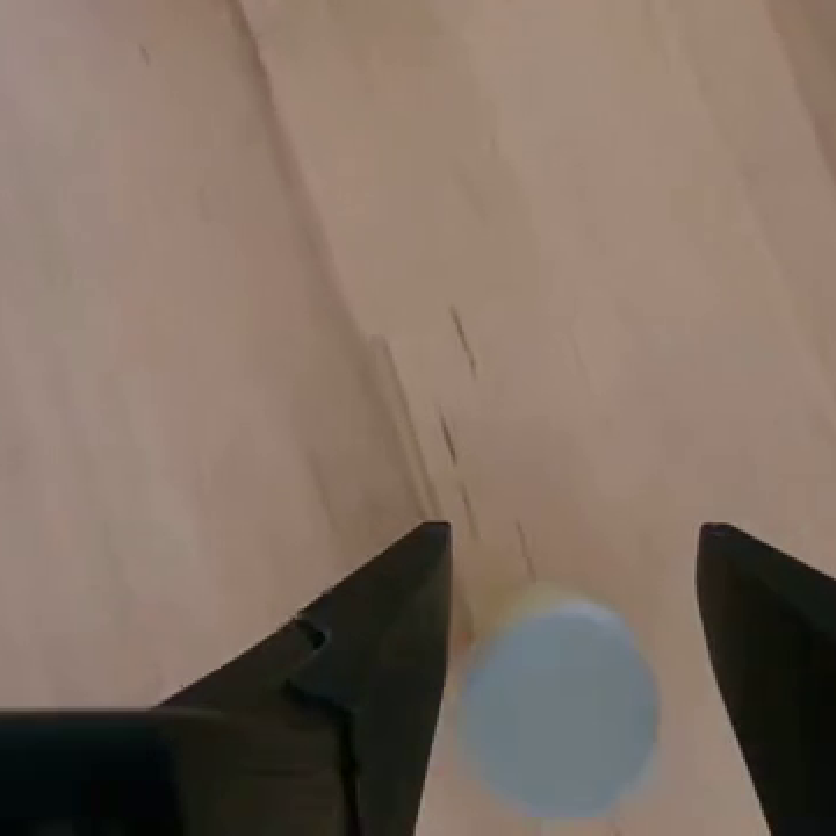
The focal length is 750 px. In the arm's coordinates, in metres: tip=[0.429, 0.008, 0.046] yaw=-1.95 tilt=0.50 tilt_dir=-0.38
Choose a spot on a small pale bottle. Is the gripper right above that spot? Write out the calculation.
Small pale bottle: at (560, 702)
Spot straight below the gripper: (560, 541)
Gap right in the picture ~ -0.004 m
Gap up in the picture ~ -0.020 m
Picture right, in the arm's axes = (cos(yaw), sin(yaw)) = (cos(-1.95), sin(-1.95)) = (-0.370, -0.929)
Picture up, in the arm's axes = (-sin(yaw), cos(yaw)) = (0.929, -0.370)
Move = gap right * picture right + gap up * picture up = -0.004 * (-0.370, -0.929) + (-0.020) * (0.929, -0.370) = (-0.017, 0.011) m
New position = tip + move = (0.429, 0.008) + (-0.017, 0.011) = (0.412, 0.019) m
Length of the move = sqrt((-0.017)**2 + 0.011**2) = 0.02025 m
Lined up (within 0.02 m)? 0.02025 >= 0.02, so no
